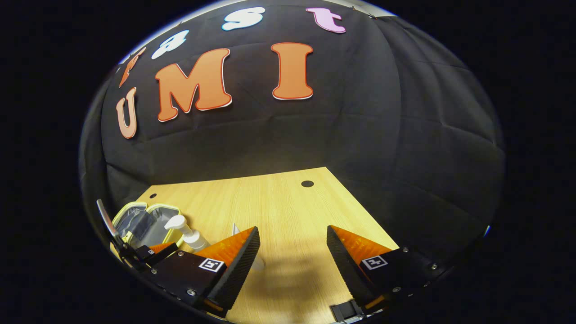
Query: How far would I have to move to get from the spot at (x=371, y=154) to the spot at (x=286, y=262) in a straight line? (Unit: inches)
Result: Around 25.6 in, point to point.
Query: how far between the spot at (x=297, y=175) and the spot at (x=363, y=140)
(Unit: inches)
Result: I get 15.3 in.
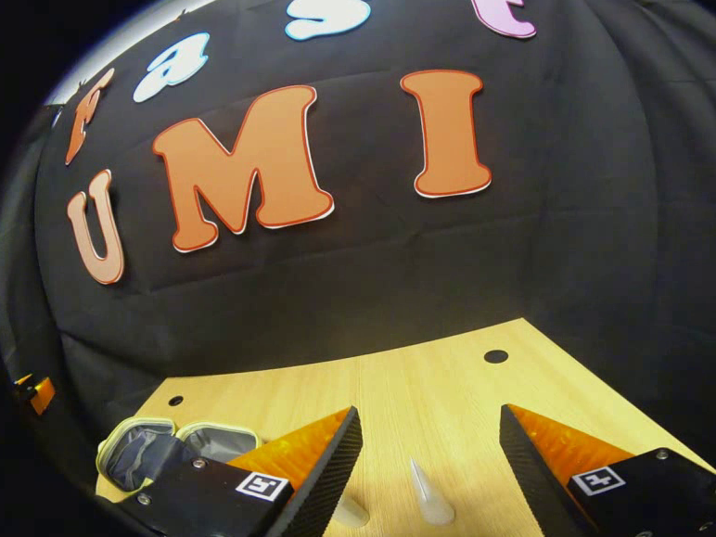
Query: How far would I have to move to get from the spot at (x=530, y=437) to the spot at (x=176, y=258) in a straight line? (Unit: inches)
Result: Around 27.5 in, point to point.
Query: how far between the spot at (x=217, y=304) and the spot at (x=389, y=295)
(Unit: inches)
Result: I get 15.9 in.
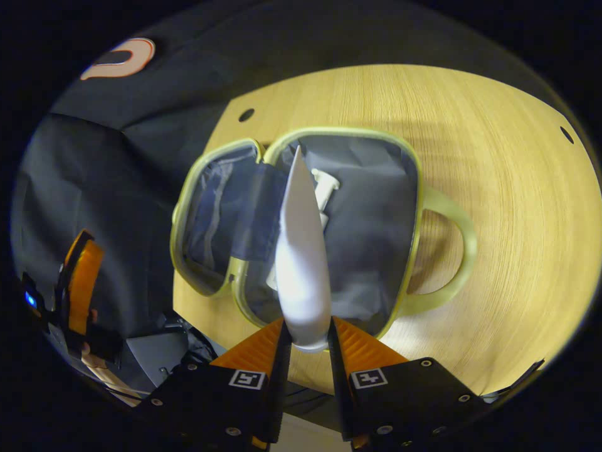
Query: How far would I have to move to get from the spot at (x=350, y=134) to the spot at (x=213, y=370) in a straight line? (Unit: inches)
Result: Around 11.9 in, point to point.
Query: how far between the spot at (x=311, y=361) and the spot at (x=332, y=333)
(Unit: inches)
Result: I get 8.8 in.
